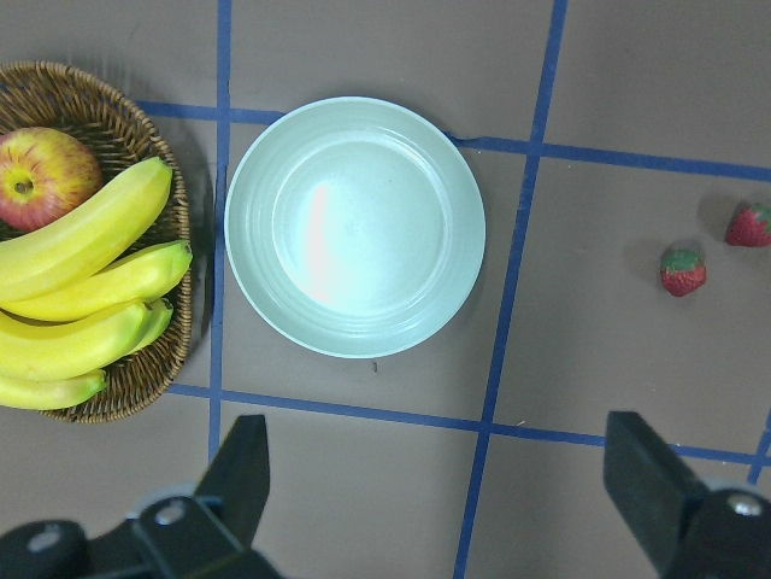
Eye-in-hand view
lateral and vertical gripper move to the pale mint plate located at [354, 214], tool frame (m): left 0.050; up 0.037
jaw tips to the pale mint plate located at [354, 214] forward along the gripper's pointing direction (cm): 29.4
